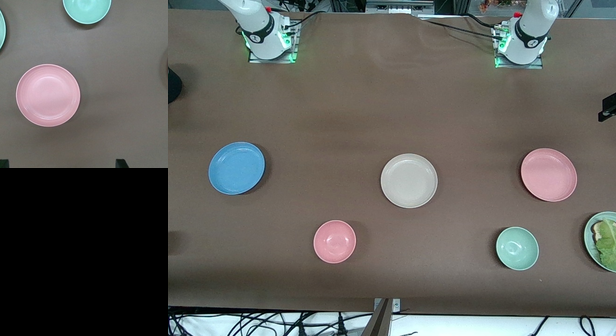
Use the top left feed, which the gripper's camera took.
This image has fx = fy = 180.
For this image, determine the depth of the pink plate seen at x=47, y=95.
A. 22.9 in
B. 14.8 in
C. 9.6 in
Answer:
A
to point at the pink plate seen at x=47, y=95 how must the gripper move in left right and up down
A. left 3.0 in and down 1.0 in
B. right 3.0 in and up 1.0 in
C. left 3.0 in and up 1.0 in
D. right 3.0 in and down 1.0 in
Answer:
C
